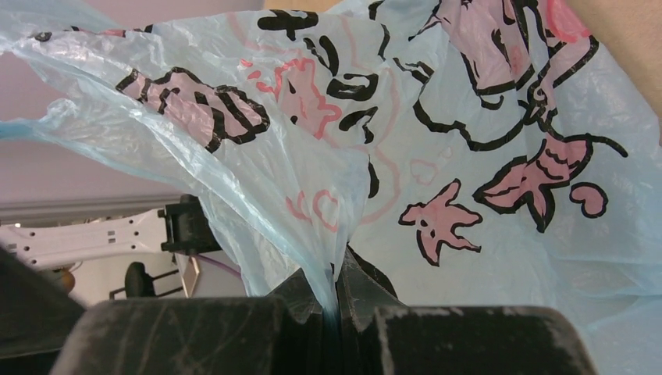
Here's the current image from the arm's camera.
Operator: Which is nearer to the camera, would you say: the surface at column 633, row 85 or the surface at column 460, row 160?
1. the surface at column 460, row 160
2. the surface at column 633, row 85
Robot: 2.
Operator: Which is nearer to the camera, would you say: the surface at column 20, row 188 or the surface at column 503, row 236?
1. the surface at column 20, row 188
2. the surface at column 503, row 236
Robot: 2.
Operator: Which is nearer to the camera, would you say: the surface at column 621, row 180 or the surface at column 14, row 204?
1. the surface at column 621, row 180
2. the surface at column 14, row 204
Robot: 1.
